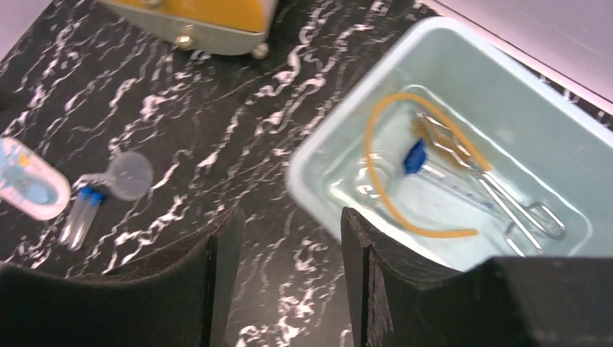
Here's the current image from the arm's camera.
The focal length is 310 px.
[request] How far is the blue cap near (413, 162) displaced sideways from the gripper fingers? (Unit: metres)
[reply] right 0.133m
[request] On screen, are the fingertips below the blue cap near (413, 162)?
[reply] yes
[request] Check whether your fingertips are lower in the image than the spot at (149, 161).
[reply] yes
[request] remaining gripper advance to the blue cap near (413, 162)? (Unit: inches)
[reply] ~6.3in
